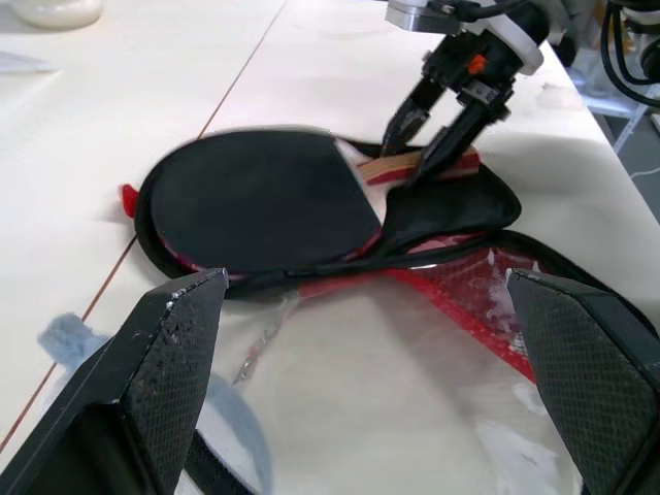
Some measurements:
The point at (387, 200) and the point at (113, 26): which one is nearer to the camera?
the point at (387, 200)
Give the pixel coordinates of the table tennis paddle.
(262, 197)
is the camera less than 4 centimetres away from the point at (576, 374)
no
